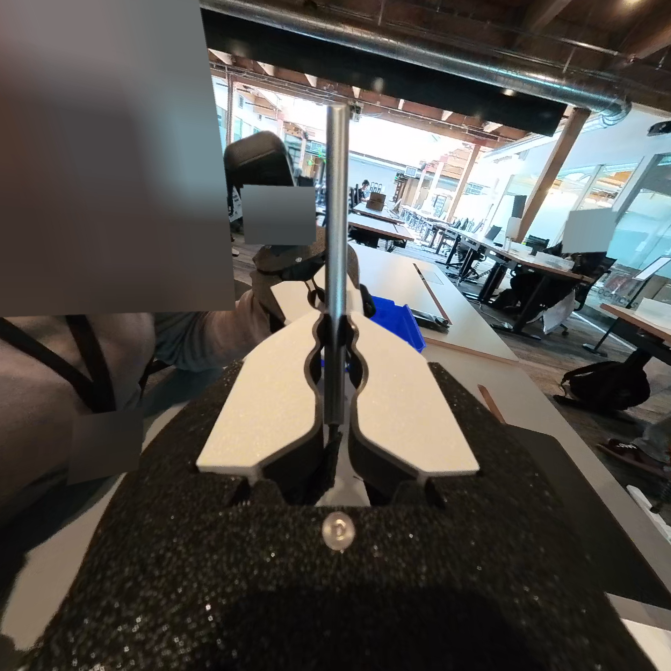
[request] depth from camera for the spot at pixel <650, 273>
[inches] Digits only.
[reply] 113.2
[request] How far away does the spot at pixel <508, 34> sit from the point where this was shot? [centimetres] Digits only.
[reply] 370.6
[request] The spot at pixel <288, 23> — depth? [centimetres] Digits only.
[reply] 370.2
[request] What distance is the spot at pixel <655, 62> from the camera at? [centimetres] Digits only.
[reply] 350.0
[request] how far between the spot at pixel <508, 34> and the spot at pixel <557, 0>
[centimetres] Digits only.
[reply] 107.3
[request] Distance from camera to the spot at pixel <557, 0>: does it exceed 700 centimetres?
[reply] nope
